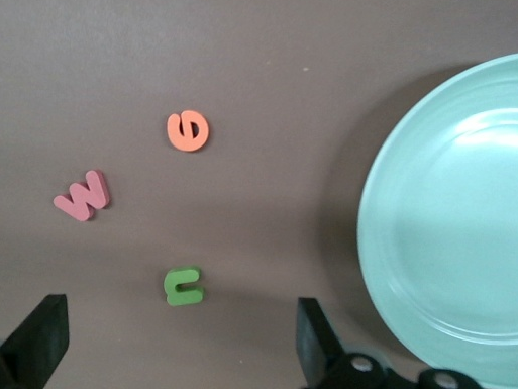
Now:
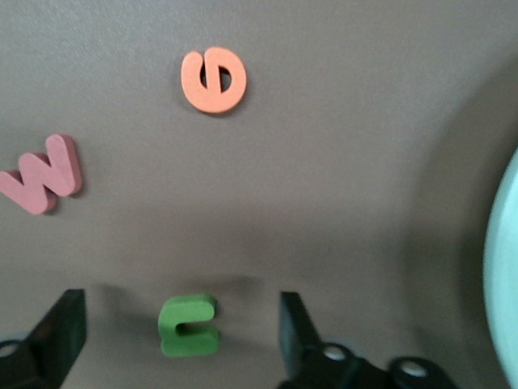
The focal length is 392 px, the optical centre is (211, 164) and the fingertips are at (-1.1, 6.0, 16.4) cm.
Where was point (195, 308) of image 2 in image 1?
[187, 274]
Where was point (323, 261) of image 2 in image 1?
[267, 237]
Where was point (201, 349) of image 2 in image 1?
[192, 299]
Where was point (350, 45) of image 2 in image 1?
[274, 102]
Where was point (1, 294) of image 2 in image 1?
[62, 273]
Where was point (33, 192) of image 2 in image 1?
[80, 207]
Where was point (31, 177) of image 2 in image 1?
[78, 198]
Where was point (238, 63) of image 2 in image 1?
[202, 119]
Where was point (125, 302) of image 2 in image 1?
[142, 273]
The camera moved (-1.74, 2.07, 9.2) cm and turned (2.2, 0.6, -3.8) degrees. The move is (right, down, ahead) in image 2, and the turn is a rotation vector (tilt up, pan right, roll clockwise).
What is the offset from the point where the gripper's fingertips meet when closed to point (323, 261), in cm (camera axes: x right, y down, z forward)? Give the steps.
Same point in image 1: (267, 237)
Lens distortion: small
With the camera's turn undone = (267, 237) rotated by (-2.2, -0.6, 3.8) degrees = (258, 256)
Shift in x = 258 - 323 = -65 px
Pixels from centre = 258 - 211 = 47 px
Depth = (focal length * move right - pixels from centre * move ahead) / shift = (392 * (-1.74) - 47 * 9.2) / (-65) = (-682.08 - 432.4) / (-65) = -1114.48 / (-65) = 17.1 cm
Right of the camera = (x - centre x) * depth / focal length = (323 - 211) * 17.1 / 392 = 4.9 cm
Down from the camera = (y - centre y) * depth / focal length = (261 - 164) * 17.1 / 392 = 4.2 cm
From the fingertips = (right, down, depth) - fingertips = (4.9, 4.2, 17.1) - (-1.1, 6.0, 16.4) = (6.0, -1.8, 0.7) cm
Between the fingers? no
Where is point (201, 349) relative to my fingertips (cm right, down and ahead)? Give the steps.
Same point in image 1: (192, 299)
Lens distortion: small
With the camera's turn undone = (192, 299) rotated by (-2.2, -0.6, 3.8) degrees = (178, 314)
Shift in y = 314 - 349 = -35 px
Pixels from centre = 314 - 164 = 150 px
Depth = (focal length * move down - pixels from centre * move ahead) / shift = (392 * 2.07 - 150 * 9.2) / (-35) = (811.44 - 1380) / (-35) = -568.56 / (-35) = 16.2 cm
Right of the camera = (x - centre x) * depth / focal length = (201 - 211) * 16.2 / 392 = -0.4 cm
Down from the camera = (y - centre y) * depth / focal length = (349 - 164) * 16.2 / 392 = 7.6 cm
From the fingertips = (right, down, depth) - fingertips = (-0.4, 7.6, 16.2) - (-1.1, 6.0, 16.4) = (0.7, 1.6, -0.2) cm
Between the fingers? maybe
